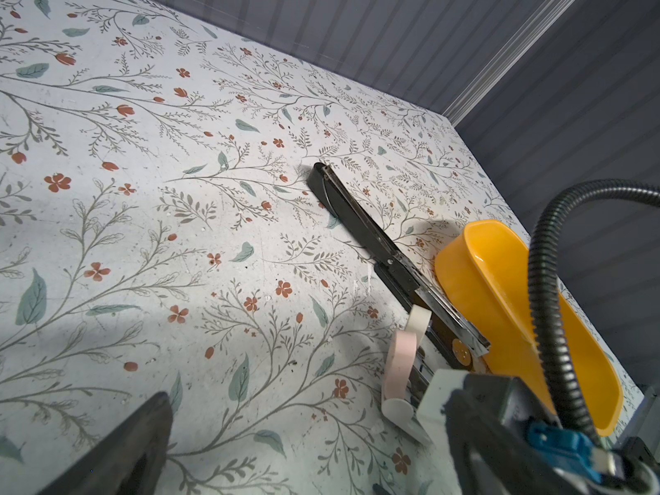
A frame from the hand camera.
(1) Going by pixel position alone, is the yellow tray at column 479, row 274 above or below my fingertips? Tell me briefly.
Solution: In the 2D image, the yellow tray at column 479, row 274 is above the fingertips.
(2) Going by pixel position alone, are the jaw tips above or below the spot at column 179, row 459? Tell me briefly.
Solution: The jaw tips appear above the spot at column 179, row 459 in the image.
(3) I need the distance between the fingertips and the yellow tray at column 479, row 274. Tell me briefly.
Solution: 12.2 inches in a straight line.
